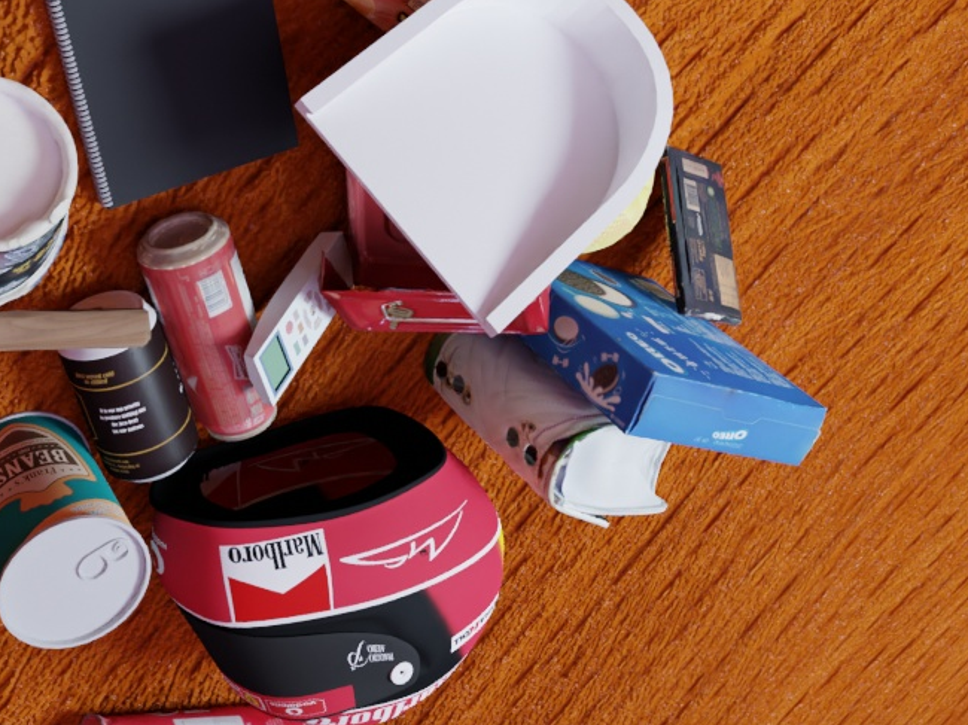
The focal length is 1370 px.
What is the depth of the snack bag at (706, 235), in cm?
116.8
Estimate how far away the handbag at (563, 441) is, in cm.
110.3
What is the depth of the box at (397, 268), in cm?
100.3
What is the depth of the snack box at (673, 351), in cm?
109.1
